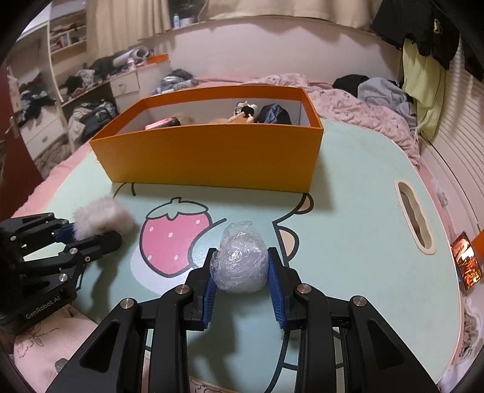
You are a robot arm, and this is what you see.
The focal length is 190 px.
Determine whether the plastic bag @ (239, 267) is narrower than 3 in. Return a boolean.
true
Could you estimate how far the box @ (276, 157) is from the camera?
about 5.3 in
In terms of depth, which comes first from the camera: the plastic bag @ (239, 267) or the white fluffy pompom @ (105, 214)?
the plastic bag
